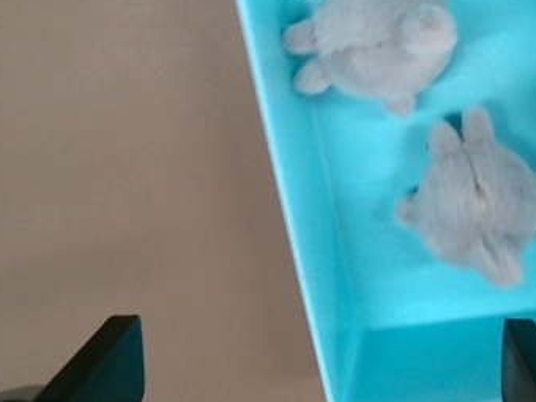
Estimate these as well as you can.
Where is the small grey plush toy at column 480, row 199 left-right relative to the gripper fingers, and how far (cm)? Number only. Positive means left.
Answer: -8.8
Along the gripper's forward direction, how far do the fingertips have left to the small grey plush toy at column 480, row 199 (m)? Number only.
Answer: 0.239
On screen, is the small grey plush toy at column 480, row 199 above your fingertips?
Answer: yes
